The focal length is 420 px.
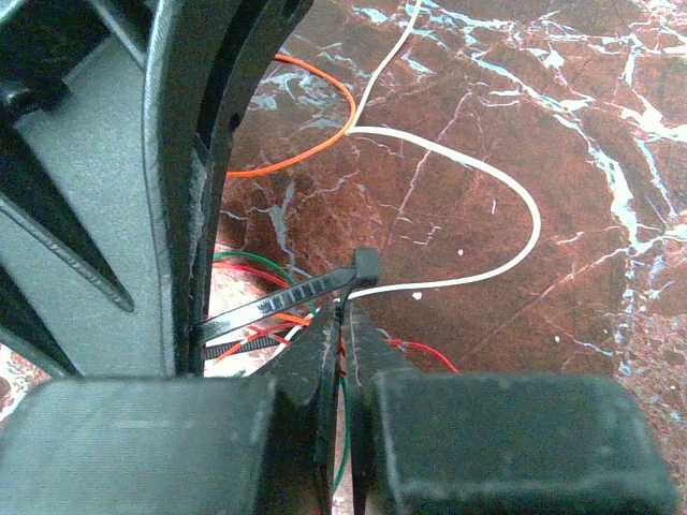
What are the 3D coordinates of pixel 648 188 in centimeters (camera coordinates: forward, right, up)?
(16.7, 12.1, 2.9)

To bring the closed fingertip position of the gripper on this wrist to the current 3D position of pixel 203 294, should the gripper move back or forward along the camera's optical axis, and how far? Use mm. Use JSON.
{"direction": "back", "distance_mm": 48}

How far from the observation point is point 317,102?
191 mm

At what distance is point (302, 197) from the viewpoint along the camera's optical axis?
7.16 inches

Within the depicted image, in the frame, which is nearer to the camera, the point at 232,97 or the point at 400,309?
the point at 232,97

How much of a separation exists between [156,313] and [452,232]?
0.391 feet

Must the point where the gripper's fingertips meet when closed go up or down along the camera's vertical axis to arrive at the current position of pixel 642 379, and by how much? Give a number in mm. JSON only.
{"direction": "down", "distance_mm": 25}

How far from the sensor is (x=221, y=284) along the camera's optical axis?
0.177 meters

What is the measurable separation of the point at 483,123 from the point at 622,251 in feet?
0.248

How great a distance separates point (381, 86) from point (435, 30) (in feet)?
0.122

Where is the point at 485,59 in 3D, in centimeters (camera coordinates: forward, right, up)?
(18.7, 6.2, 9.0)

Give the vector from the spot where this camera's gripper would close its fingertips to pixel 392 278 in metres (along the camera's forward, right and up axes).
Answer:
(0.021, 0.024, 0.011)

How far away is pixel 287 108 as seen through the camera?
0.192 meters

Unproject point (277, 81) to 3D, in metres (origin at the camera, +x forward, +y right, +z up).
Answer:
(0.196, -0.032, 0.084)

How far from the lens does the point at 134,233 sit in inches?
3.44

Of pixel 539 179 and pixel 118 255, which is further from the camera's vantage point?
pixel 539 179

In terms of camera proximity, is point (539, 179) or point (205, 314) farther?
point (539, 179)

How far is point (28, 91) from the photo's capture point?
0.080 meters

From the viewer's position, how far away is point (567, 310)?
160mm

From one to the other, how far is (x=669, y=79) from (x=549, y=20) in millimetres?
56

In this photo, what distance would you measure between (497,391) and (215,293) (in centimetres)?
15.9

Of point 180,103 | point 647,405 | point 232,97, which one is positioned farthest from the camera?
point 647,405

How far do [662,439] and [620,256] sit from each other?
0.218 feet

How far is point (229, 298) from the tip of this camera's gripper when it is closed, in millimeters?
51

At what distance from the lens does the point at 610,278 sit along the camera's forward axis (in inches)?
6.33

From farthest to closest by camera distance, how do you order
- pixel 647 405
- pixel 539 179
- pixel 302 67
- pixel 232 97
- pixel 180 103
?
pixel 302 67, pixel 539 179, pixel 647 405, pixel 232 97, pixel 180 103

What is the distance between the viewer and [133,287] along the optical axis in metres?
0.090
